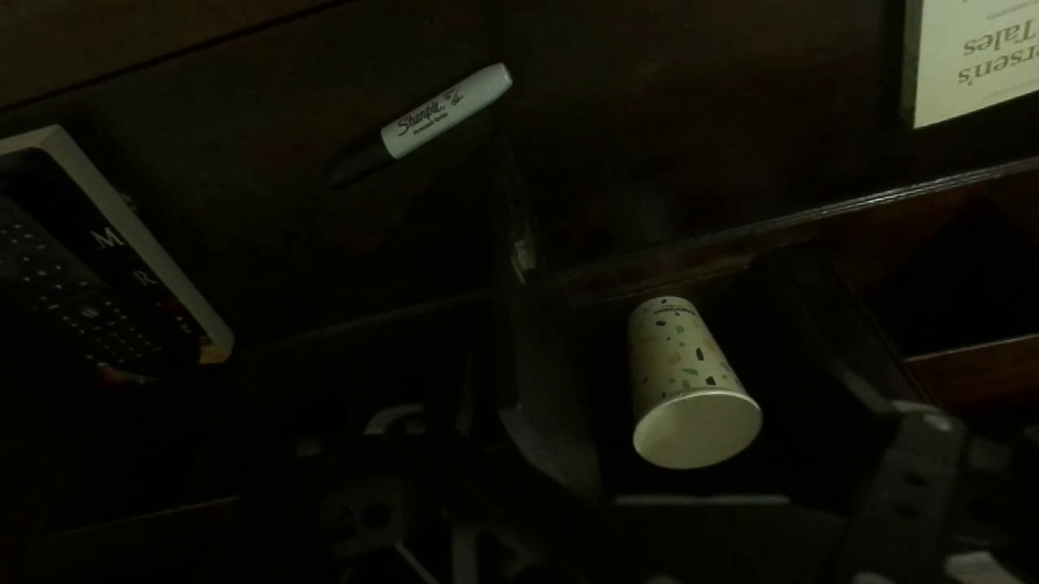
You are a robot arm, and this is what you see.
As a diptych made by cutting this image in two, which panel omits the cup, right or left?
left
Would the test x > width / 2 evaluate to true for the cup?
yes
